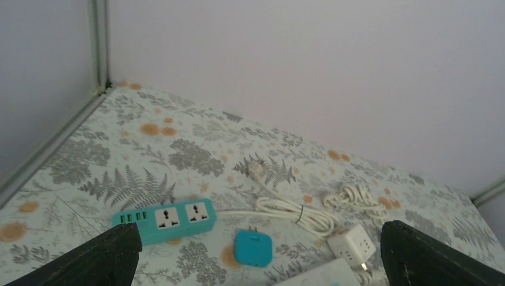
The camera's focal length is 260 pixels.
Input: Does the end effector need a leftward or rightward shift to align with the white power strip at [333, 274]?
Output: right
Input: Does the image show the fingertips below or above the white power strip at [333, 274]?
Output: above
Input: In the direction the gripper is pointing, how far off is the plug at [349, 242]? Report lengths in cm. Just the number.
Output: 27.1
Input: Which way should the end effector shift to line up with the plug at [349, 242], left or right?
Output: right
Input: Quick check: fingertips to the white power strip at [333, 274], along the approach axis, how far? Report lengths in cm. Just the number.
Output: 23.3
